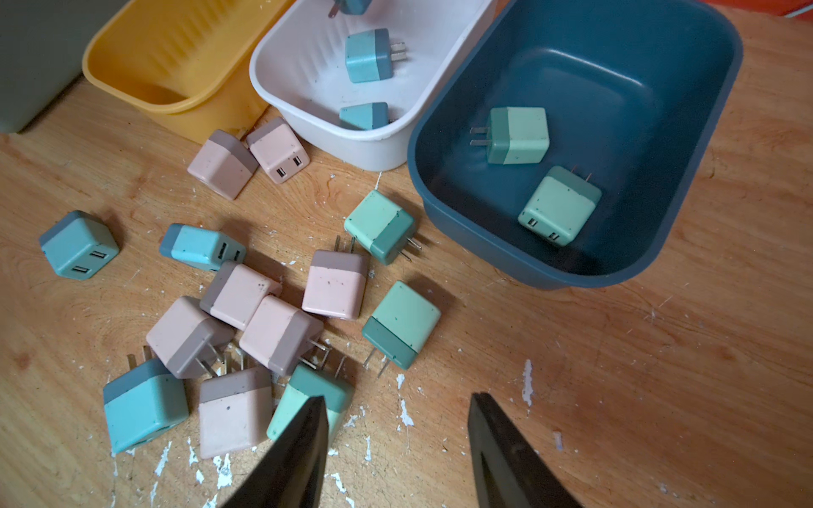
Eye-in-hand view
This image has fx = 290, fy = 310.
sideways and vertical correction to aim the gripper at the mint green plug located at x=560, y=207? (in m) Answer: It needs 0.119 m to the right and 0.018 m up.
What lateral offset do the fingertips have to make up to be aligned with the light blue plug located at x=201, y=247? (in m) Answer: Looks like 0.152 m to the left.
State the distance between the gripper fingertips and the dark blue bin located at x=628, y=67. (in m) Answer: 0.346 m away.
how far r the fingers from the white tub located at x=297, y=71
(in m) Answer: About 0.312 m straight-line.
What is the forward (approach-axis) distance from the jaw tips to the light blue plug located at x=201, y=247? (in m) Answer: The light blue plug located at x=201, y=247 is 0.132 m ahead.
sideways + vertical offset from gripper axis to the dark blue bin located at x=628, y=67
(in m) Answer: In the gripper frame, pointing the fingers straight at the dark blue bin located at x=628, y=67 calls for a shift of 0.215 m to the right and 0.109 m up.
